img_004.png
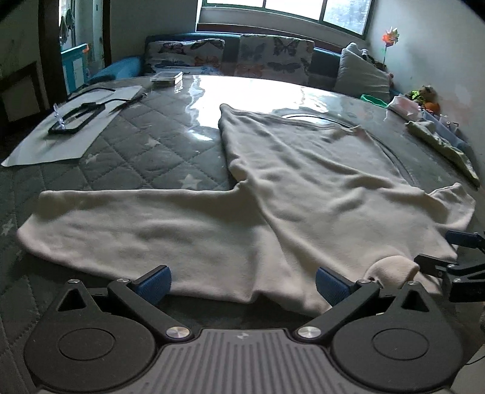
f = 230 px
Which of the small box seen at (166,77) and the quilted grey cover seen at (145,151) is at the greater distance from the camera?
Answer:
The small box
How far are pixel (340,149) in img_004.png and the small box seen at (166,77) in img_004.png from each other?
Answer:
Approximately 41.1 cm
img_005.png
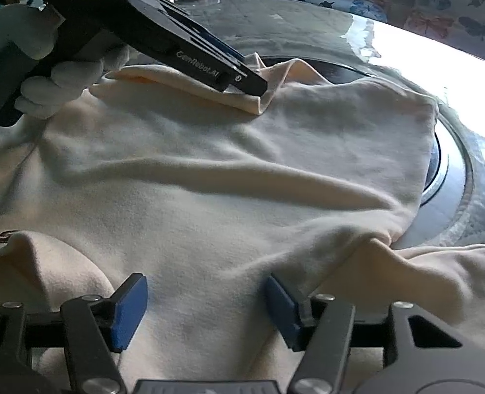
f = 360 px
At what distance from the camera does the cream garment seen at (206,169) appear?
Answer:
Approximately 22.5 cm
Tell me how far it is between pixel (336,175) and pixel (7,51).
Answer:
Approximately 23.7 cm
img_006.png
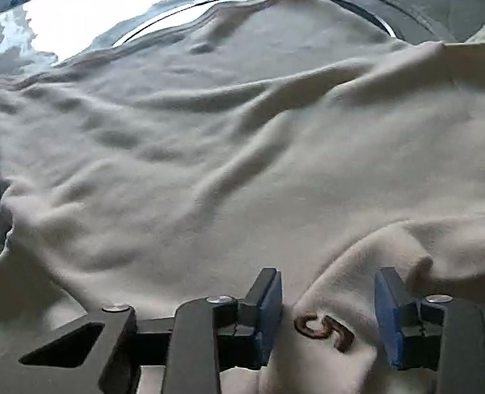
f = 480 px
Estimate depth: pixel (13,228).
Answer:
Approximately 21.0 cm
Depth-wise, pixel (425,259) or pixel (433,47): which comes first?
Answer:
Pixel (425,259)
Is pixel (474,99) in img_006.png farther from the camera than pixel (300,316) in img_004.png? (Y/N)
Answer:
Y
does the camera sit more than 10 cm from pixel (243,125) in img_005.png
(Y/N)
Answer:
Y
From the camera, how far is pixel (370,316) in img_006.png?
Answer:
Approximately 15.6 cm
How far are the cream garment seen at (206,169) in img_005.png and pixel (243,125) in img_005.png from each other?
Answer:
Approximately 6.2 cm
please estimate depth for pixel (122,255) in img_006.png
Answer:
Approximately 21.2 cm
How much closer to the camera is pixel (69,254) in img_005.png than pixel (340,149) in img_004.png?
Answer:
18.3 cm
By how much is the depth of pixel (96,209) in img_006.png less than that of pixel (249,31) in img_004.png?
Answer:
136.8 cm
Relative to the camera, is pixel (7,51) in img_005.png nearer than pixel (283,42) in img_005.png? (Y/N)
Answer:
Y
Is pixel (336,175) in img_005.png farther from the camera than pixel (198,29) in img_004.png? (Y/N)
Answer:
N
